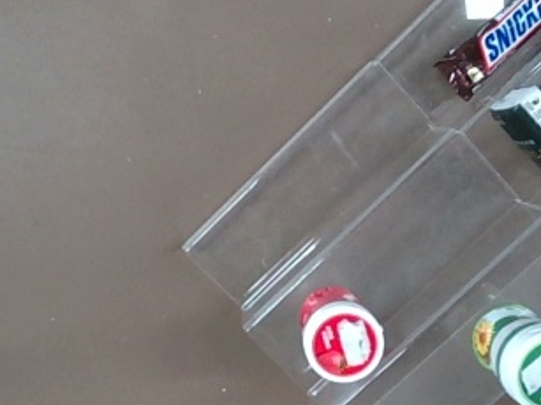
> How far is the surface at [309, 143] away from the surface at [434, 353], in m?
0.209 m.
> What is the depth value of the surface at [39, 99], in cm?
61.2 cm.
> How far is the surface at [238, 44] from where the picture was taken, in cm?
60.7 cm.
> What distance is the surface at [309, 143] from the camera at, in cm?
60.9 cm.
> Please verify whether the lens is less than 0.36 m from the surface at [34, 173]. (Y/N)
N.
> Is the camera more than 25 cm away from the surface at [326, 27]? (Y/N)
Y.
